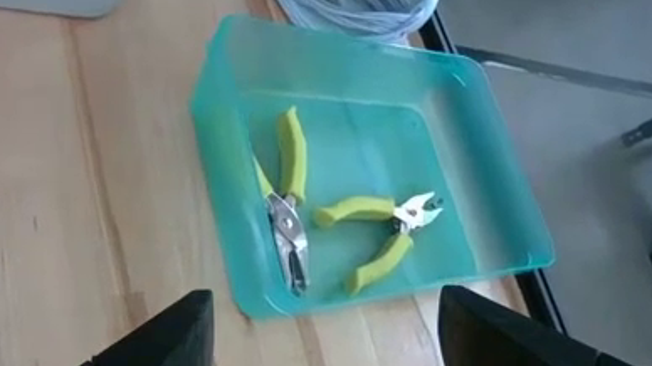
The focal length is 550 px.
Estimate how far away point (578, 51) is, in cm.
286.7
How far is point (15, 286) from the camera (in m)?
0.28
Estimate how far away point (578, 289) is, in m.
2.05
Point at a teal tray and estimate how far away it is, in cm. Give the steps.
Position in the image: (360, 178)
Edges: (342, 34), (394, 295)
Size in the image = √((394 − 342)² + (295 − 34)²) = 266 px
Physical size ≈ 19.4 cm
Distance from the camera = focal length × physical size ÷ size in the image = 550 × 19.4 ÷ 266 = 40.1 cm
